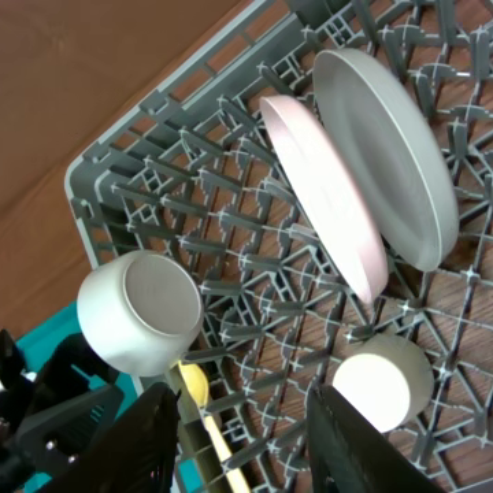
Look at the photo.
the cup near [126, 306] approach-axis distance ahead of gripper: 23.8 cm
the cup near [126, 306] lateral offset from the gripper axis: left 9.4 cm
